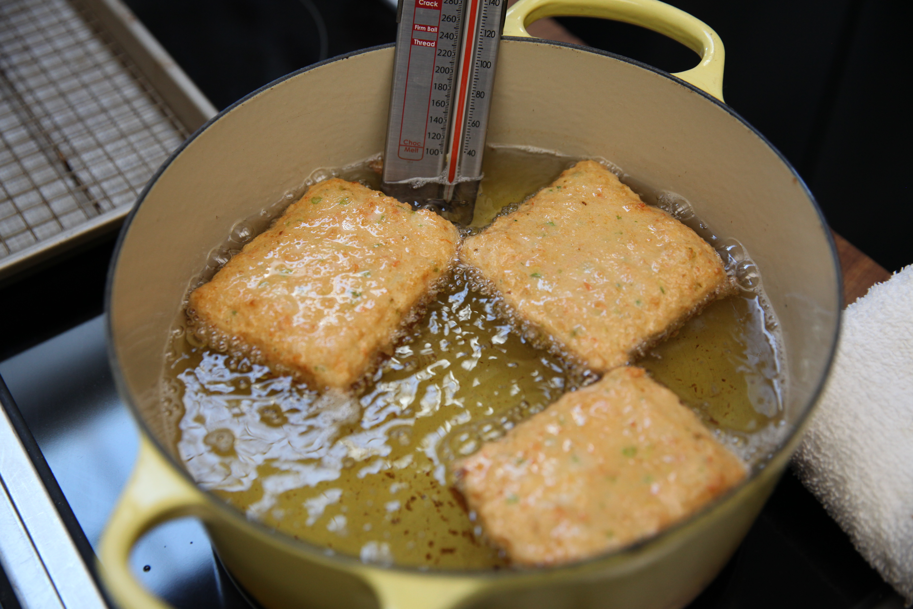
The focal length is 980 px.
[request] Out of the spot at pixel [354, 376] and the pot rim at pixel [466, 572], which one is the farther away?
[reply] Of the two, the spot at pixel [354, 376] and the pot rim at pixel [466, 572], the farther is the spot at pixel [354, 376].
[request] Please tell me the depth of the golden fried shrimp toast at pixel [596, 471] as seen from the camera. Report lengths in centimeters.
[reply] The range from the camera to the golden fried shrimp toast at pixel [596, 471] is 38.2 cm.
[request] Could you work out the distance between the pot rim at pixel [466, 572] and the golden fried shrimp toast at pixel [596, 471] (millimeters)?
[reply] The actual distance between the pot rim at pixel [466, 572] and the golden fried shrimp toast at pixel [596, 471] is close to 91 mm.
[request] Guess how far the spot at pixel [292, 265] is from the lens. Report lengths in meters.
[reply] From the lens, the spot at pixel [292, 265] is about 0.466 m away.
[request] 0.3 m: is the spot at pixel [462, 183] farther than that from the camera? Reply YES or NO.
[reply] YES
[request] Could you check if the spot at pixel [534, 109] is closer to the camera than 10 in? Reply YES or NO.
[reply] NO
